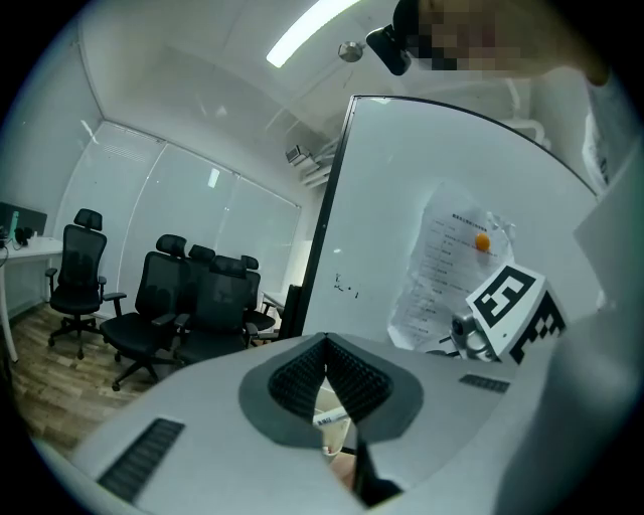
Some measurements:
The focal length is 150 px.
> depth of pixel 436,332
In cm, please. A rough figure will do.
Approximately 19 centimeters.
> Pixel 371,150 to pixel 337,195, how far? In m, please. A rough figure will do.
Approximately 0.13 meters.
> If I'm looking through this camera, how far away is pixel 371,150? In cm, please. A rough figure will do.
Approximately 28 centimeters.
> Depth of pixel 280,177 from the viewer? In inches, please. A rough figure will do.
Approximately 85 inches.
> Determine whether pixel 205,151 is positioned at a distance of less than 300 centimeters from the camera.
Yes.
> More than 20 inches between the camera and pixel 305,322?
No.
